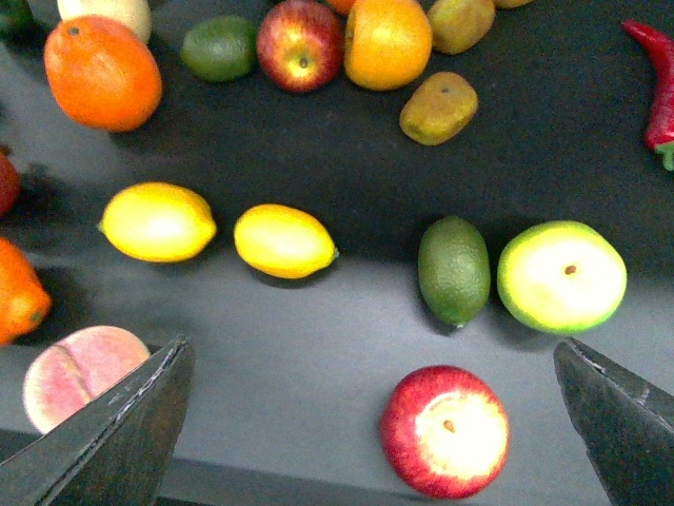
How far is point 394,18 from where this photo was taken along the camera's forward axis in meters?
0.354

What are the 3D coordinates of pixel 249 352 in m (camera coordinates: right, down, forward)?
(-0.070, 0.075, 0.335)

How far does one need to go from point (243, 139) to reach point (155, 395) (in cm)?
35.3

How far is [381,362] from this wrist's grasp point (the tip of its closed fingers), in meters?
0.234

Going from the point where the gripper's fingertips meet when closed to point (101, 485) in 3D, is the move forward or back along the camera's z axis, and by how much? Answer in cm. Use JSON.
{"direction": "back", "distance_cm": 3.4}

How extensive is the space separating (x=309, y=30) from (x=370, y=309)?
0.243m

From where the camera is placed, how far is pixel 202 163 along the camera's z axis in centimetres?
39.3

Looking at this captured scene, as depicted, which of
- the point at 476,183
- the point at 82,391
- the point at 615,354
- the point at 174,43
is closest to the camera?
the point at 82,391

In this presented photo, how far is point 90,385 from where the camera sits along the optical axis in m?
0.270

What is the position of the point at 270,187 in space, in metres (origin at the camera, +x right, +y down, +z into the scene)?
(-0.061, -0.065, 0.381)

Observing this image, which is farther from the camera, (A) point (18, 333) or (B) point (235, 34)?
(B) point (235, 34)

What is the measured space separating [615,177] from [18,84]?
596 millimetres

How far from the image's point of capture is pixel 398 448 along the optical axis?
0.250 meters

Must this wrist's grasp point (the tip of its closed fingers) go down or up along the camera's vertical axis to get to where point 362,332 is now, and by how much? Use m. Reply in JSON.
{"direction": "down", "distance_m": 0.037}

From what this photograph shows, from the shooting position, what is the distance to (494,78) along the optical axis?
41.0cm

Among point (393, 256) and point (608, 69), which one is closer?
point (393, 256)

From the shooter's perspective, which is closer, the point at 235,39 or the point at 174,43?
the point at 235,39

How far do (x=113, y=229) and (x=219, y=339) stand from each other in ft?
0.395

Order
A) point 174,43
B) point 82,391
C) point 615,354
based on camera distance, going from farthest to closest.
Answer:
point 174,43 → point 615,354 → point 82,391

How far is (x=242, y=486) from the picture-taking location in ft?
0.995

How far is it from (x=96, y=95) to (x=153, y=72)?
0.181ft

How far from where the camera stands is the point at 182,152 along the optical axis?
0.399 metres

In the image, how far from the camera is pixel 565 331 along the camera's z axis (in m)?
0.285

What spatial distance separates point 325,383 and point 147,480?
25.0cm

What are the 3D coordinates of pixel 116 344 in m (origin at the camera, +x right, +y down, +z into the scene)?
(-0.156, 0.061, 0.295)

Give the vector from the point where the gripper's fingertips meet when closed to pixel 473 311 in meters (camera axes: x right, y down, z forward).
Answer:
(0.091, 0.016, 0.203)

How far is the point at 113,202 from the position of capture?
33.1cm
